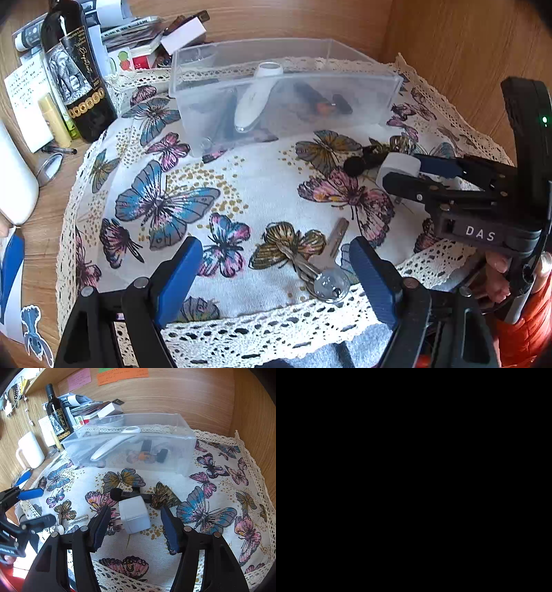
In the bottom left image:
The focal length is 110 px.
Please tell me the depth of the white charger block seen at [134, 514] as seen from the camera.
(a) 2.0 in
(b) 4.0 in
(c) 1.0 in
(d) 7.9 in
(b)
In terms of depth, which comes first from the camera: the surface at [81, 521] or the surface at [157, 474]?
(a) the surface at [81, 521]
(b) the surface at [157, 474]
(a)
In this picture, how far from the camera is the surface at [191, 461]?
(a) 22.4 in
(b) 11.0 in
(c) 15.7 in
(d) 7.7 in
(d)
How long would a straight line from the white charger block seen at [134, 514] to the surface at [81, 521] be?
(a) 5.8 in
(b) 3.5 in
(c) 1.3 in
(d) 2.2 in
(b)
depth of the surface at [111, 461]
(a) 4.5 in
(b) 7.7 in
(b)
Does the gap between the lens and the surface at [75, 475] exceed 5.9 in?
(a) Yes
(b) No
(a)
distance from camera to the surface at [222, 448]?
(a) 1.5 in
(b) 4.8 in
(c) 8.7 in
(d) 2.7 in
(c)
